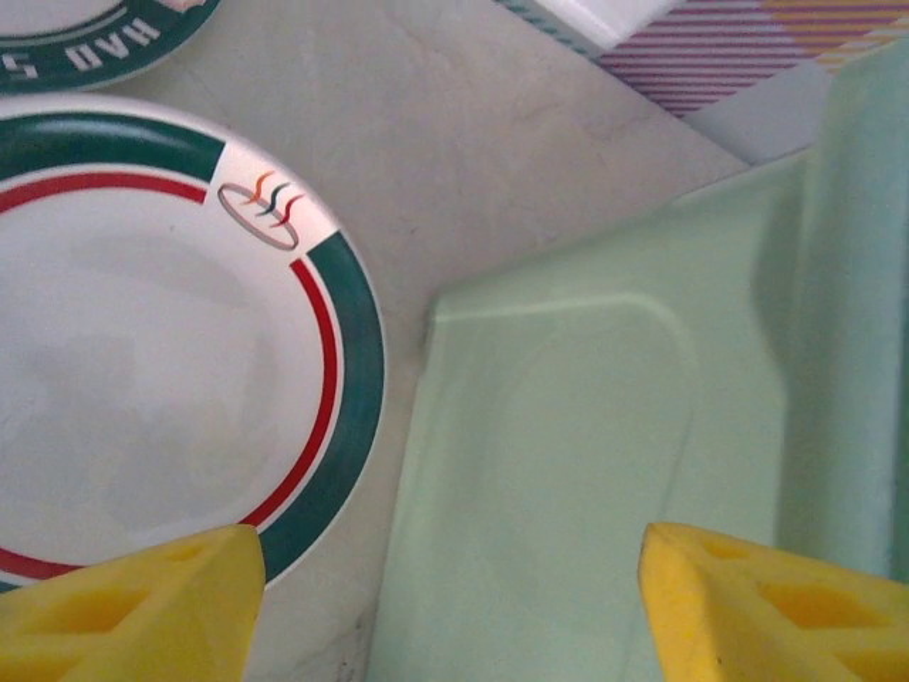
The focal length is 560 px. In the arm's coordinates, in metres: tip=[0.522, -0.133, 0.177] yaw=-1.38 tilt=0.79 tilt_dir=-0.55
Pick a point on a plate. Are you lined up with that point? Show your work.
Plate: at (193, 351)
Where the gripper would land if lowered vertically: (230, 466)
Error right in the image ≈ -0.015 m
Error up in the image ≈ 0.044 m
Image right, in the arm's axes = (cos(yaw), sin(yaw)) = (cos(-1.38), sin(-1.38)) = (0.190, -0.982)
Image up, in the arm's axes = (-sin(yaw), cos(yaw)) = (0.982, 0.190)
Move = error right * image right + error up * image up = -0.015 * (0.190, -0.982) + 0.044 * (0.982, 0.190) = (0.040, 0.023) m
Target = tip + move = (0.522, -0.133) + (0.040, 0.023) = (0.562, -0.110) m
Length of the move = sqrt(0.040^2 + 0.023^2) = 0.046 m
Lined up (within 0.02 m)? 0.046 >= 0.02, so no
